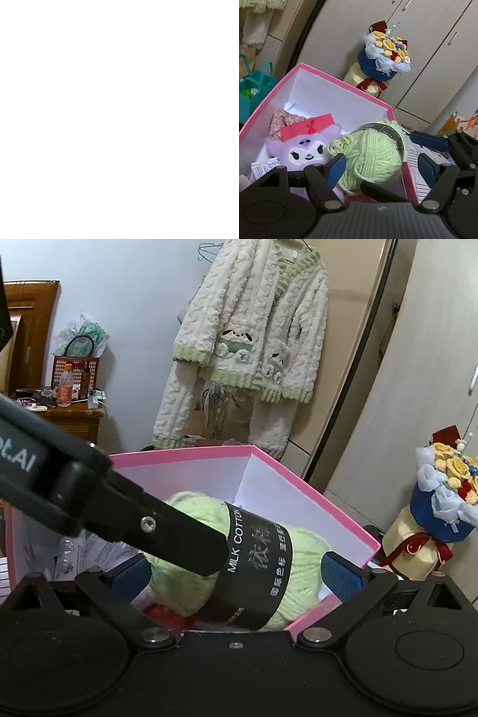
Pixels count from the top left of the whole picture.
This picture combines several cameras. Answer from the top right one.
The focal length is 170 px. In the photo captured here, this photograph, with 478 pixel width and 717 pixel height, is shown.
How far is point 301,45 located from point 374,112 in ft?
2.611

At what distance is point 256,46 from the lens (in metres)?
0.868

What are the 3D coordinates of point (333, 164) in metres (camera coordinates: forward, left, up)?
(0.116, 0.019, -0.032)

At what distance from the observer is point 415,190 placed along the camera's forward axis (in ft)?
0.617

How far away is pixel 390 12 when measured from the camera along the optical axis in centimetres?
76.2

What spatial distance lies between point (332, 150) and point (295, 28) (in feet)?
3.606

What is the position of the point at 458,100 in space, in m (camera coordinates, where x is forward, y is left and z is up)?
(1.058, -0.727, 0.137)

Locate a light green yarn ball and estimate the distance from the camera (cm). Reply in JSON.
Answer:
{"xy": [372, 154], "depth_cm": 13.5}

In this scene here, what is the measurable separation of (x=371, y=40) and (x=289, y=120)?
52.6 cm

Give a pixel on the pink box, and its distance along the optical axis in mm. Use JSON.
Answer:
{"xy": [343, 84], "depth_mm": 315}

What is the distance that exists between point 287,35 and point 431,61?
0.943 meters

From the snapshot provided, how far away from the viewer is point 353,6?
0.740 m

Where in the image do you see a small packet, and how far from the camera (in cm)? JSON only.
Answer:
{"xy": [265, 167], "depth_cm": 17.7}

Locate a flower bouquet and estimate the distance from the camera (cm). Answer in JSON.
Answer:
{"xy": [385, 53], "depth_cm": 64.7}

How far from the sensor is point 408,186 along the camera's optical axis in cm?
20.0

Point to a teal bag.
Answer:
(249, 96)

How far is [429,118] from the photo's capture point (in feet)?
3.896

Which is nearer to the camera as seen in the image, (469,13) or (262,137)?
(262,137)

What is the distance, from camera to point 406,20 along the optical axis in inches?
30.97

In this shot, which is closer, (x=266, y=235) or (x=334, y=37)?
(x=266, y=235)

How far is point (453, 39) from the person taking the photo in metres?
0.832

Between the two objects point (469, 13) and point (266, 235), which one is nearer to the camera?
point (266, 235)

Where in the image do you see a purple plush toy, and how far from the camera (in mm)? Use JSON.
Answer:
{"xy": [300, 152], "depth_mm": 189}
